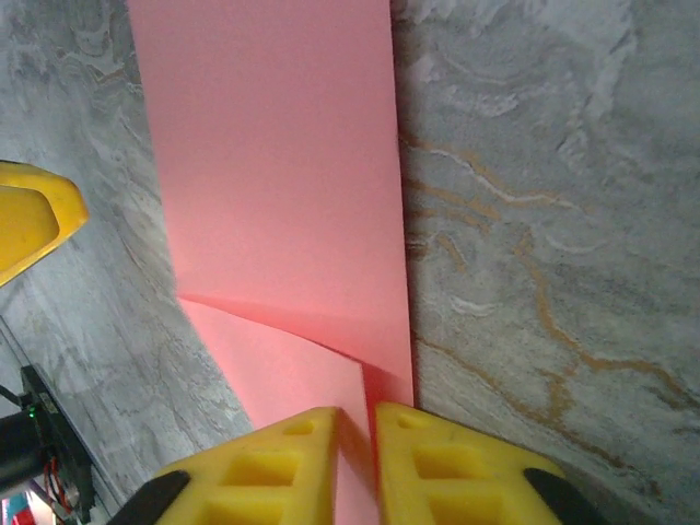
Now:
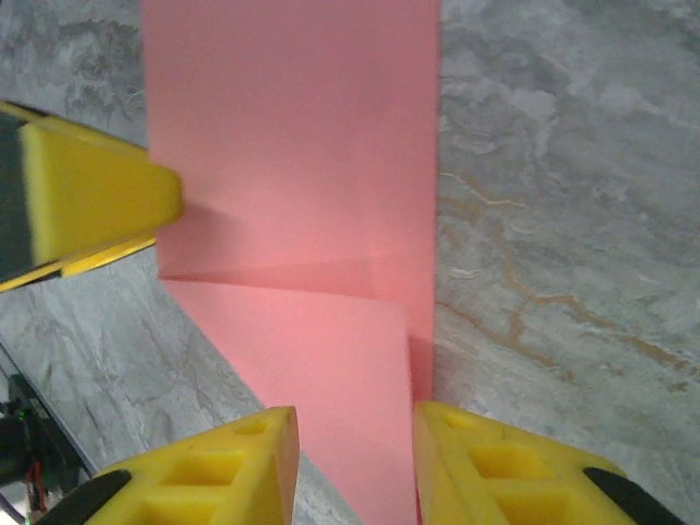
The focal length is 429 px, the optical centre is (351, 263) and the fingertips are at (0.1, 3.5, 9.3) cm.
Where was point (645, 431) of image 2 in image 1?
out of view
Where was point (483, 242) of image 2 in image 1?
[502, 262]
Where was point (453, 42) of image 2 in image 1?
out of view
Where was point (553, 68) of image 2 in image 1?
out of view
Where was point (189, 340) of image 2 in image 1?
[159, 354]
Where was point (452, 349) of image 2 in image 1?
[459, 415]
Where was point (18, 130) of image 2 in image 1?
out of view
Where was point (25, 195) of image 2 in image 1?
out of view
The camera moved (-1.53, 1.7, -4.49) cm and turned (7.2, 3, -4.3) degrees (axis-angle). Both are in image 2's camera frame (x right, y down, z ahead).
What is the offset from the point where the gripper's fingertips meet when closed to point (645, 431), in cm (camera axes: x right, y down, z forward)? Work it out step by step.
In image 1: out of view, so can't triangulate
Estimated depth ~ 9.6 cm
Right of the camera = (x - centre x) * depth / focal length = (645 - 351) * 9.6 / 429 = 6.6 cm
Down from the camera = (y - centre y) * depth / focal length = (431 - 263) * 9.6 / 429 = 3.8 cm
From the fingertips = (right, down, depth) - fingertips = (6.6, 3.8, 9.6) - (0.1, 3.5, 9.3) = (6.5, 0.3, 0.3) cm
Between the fingers? no
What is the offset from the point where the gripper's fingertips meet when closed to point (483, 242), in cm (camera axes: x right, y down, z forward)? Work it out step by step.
In image 1: (502, 262)
Lens distortion: small
With the camera's turn undone = (502, 262) rotated by (-7.2, -3, 4.3) degrees = (476, 326)
Disparity in y = 326 - 242 = 84 px
Pixels from centre = 326 - 263 = 63 px
Depth = (focal length * move down - pixels from centre * move ahead) / disparity = (429 * 1.7 - 63 * (-4.49)) / 84 = (729.3 - (-282.87)) / 84 = 1012.17 / 84 = 12.0 cm
Right of the camera = (x - centre x) * depth / focal length = (483 - 351) * 12.0 / 429 = 3.7 cm
Down from the camera = (y - centre y) * depth / focal length = (242 - 263) * 12.0 / 429 = -0.6 cm
From the fingertips = (right, down, depth) - fingertips = (3.7, -0.6, 12.0) - (0.1, 3.5, 9.3) = (3.6, -4.1, 2.7) cm
Between the fingers? no
